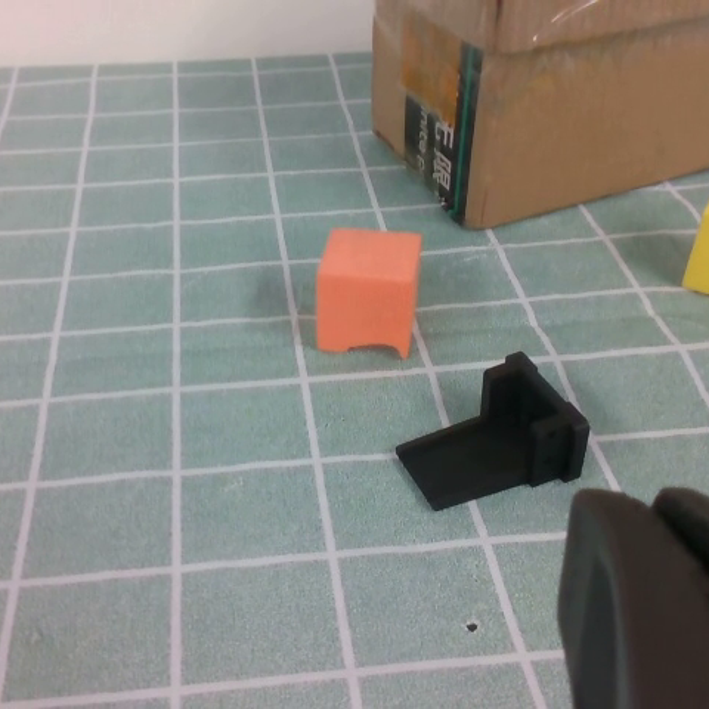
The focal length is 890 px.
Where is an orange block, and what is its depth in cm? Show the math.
Position in the image: (368, 290)
Opposite edges: (362, 347), (372, 231)
Apparent span = √((372 − 362)² + (347 − 231)²) = 116 px
Real span ≈ 4.5 cm
Distance = focal length × real span / apparent span = 890 × 4.5 / 116 = 34.5 cm
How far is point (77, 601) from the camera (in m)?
0.269
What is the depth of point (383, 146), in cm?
47.8
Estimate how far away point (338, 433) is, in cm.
31.8
